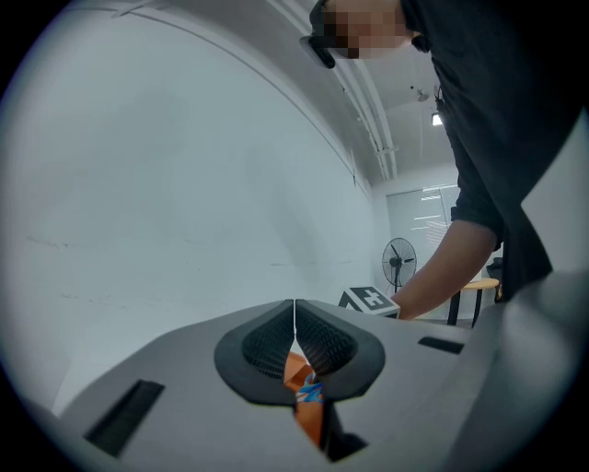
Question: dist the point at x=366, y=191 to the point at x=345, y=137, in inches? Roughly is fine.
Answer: About 39 inches

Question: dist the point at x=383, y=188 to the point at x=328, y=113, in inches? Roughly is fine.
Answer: About 75 inches

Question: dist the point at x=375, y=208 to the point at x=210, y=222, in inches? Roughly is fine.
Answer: About 115 inches

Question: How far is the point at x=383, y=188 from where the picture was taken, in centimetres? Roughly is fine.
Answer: About 251 centimetres

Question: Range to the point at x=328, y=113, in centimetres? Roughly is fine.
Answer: About 134 centimetres

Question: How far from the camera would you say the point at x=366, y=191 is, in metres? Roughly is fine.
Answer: About 2.25 metres

